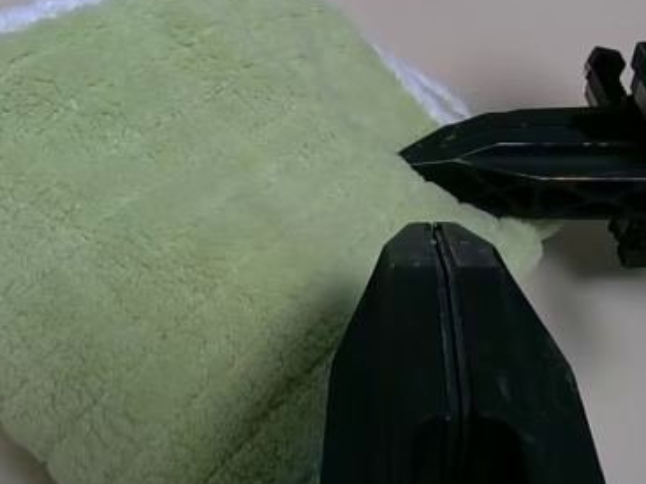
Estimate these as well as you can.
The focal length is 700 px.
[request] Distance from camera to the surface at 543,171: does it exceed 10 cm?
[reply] Yes
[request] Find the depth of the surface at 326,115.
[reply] 19.8 cm
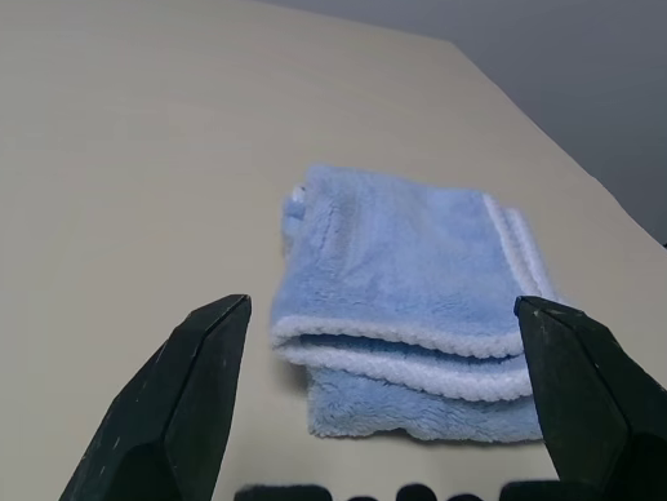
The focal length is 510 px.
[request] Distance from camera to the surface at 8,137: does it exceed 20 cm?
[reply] Yes
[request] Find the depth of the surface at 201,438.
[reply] 9.1 cm
